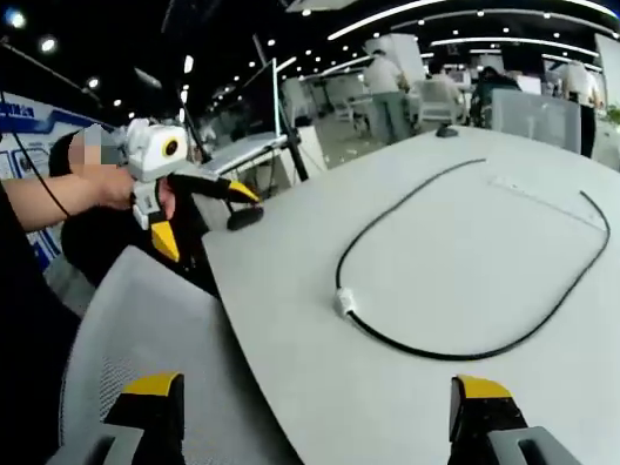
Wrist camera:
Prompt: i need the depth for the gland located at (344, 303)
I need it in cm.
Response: roughly 27.2 cm

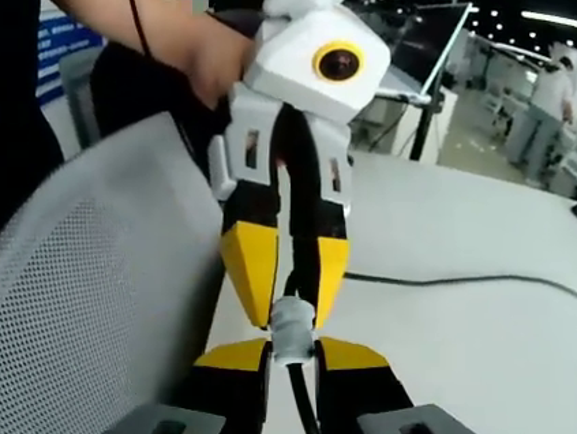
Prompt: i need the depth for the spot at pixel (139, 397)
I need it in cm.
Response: roughly 18.4 cm

